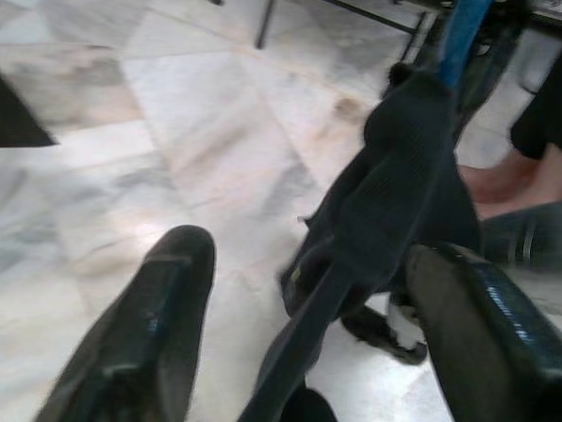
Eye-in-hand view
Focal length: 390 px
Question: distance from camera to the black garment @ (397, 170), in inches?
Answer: Approx. 5 inches

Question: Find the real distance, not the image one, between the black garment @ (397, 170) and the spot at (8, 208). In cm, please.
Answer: Approx. 102 centimeters

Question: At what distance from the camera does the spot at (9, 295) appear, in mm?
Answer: Approx. 814 millimeters

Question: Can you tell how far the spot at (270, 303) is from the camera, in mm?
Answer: Approx. 836 millimeters

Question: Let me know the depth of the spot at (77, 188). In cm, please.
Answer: Approx. 92 centimeters

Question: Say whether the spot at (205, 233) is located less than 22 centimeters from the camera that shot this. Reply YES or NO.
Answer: YES

